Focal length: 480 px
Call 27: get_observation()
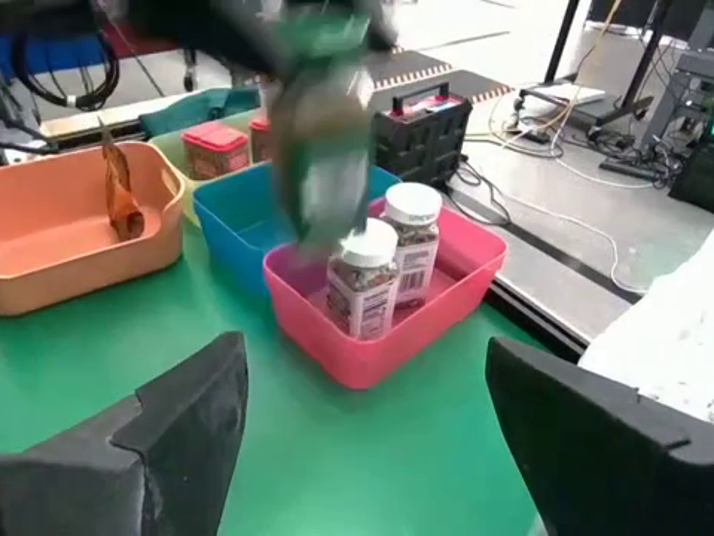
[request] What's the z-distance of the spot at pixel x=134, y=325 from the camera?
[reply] 41.1 centimetres
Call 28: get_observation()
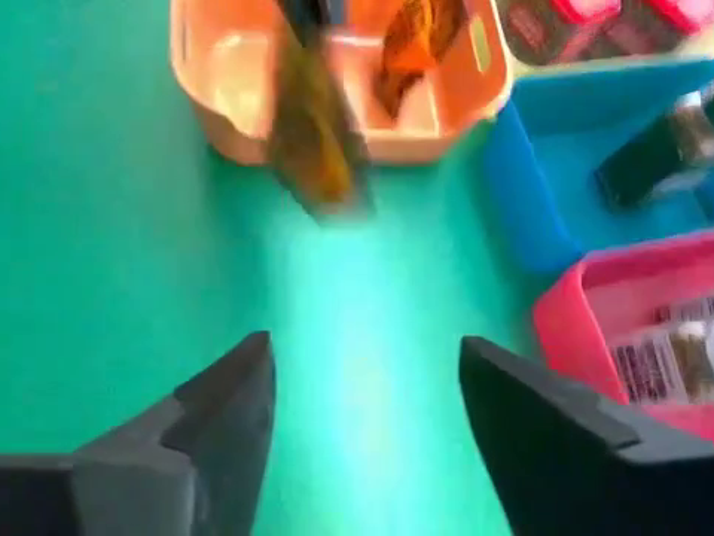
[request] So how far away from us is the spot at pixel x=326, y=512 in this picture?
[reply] 28.0 centimetres
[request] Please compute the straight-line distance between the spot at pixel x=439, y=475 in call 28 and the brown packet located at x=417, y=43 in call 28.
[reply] 26.8 centimetres
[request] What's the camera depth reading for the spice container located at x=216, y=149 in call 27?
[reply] 53.6 centimetres
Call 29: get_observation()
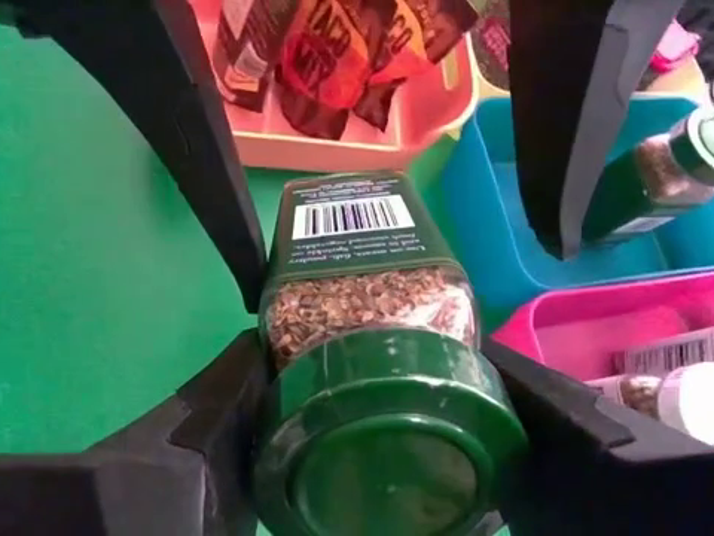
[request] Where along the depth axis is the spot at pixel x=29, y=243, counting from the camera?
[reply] 26.9 centimetres
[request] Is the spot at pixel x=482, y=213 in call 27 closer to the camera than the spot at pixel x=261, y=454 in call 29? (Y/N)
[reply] N
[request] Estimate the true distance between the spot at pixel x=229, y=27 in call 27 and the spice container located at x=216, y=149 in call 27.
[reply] 36.2 centimetres
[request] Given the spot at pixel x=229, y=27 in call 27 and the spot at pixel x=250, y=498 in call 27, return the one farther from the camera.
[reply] The spot at pixel x=250, y=498 in call 27
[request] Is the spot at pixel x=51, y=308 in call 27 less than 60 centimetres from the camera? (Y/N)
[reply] Y
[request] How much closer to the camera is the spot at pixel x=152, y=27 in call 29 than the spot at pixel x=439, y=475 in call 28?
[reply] 23.2 centimetres
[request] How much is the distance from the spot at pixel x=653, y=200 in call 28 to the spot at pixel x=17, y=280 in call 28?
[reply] 44.6 centimetres
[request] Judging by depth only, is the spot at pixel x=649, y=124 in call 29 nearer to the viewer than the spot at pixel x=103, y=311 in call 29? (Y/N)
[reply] N
